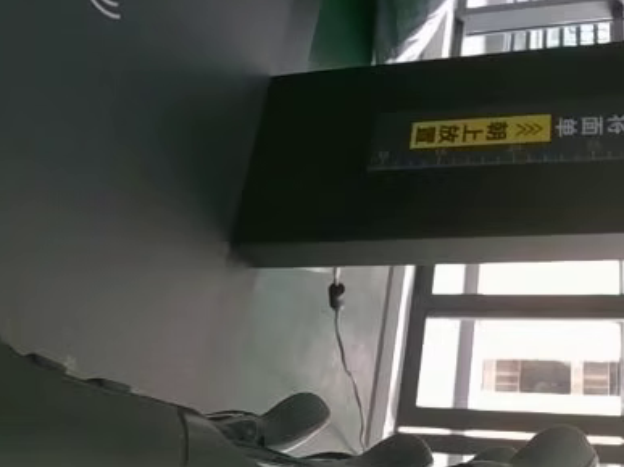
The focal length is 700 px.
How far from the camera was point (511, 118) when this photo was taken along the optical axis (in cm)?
38.8

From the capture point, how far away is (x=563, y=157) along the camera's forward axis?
1.188ft

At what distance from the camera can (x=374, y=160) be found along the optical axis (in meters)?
0.412

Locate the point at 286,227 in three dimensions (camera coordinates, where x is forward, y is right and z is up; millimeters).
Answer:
(412, -14, 3)

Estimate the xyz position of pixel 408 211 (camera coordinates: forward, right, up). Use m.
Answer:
(0.387, 0.055, 0.012)

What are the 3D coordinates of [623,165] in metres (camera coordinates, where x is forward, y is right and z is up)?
(0.345, 0.162, 0.036)

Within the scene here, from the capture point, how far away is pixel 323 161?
0.425 meters

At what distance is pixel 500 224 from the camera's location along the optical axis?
360 millimetres

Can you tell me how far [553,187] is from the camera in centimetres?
35.7

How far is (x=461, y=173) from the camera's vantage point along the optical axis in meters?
0.384

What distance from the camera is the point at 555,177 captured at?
14.14 inches

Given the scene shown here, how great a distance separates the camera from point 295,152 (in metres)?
0.437
